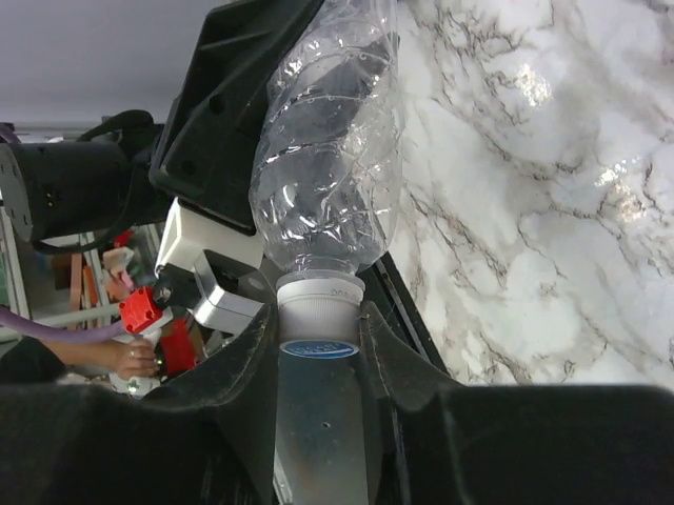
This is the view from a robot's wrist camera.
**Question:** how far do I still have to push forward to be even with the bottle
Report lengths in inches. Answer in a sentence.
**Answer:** Looking down the gripper's axis, the fingertips are behind the bottle by 1.3 inches.

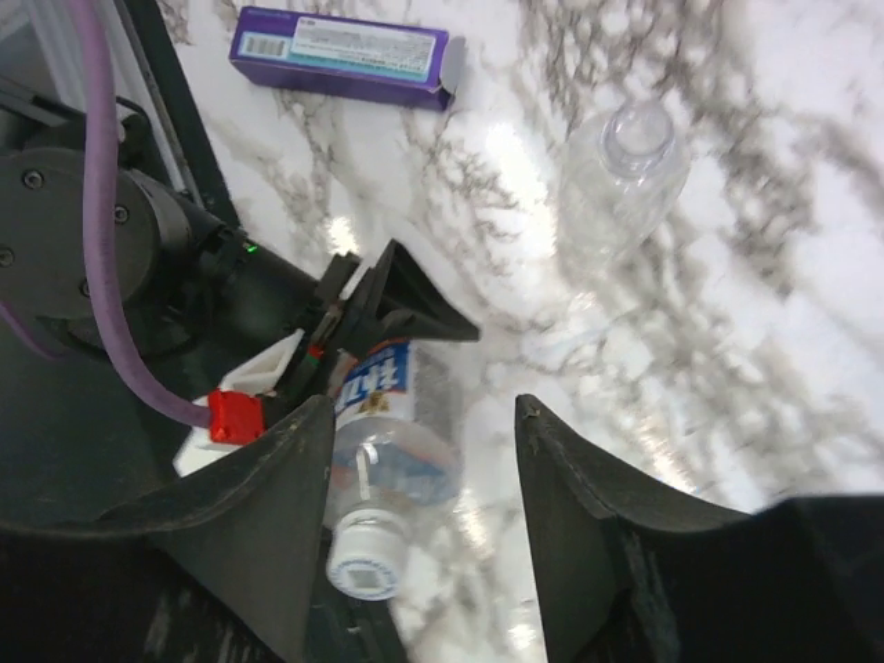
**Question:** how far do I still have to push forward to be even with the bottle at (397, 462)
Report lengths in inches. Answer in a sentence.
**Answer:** Looking down the gripper's axis, the fingertips are behind the bottle at (397, 462) by 0.9 inches.

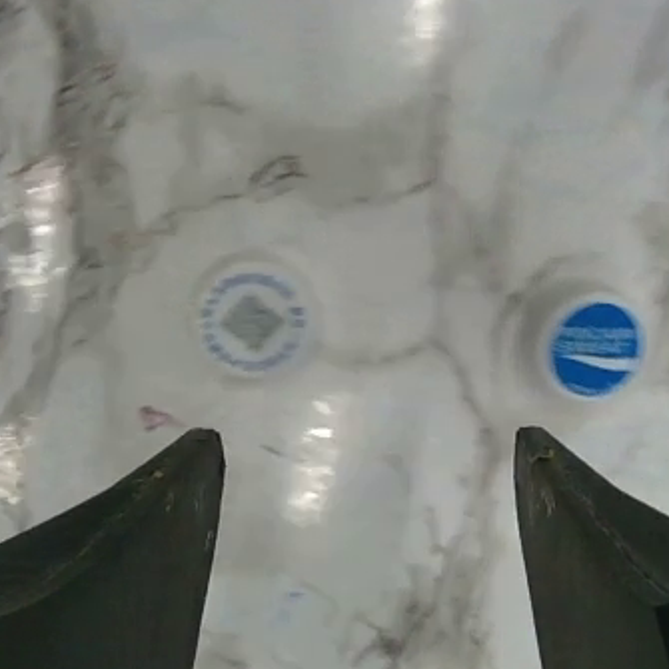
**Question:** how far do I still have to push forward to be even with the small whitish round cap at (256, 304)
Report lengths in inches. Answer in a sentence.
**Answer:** Looking down the gripper's axis, the fingertips are behind the small whitish round cap at (256, 304) by 2.1 inches.

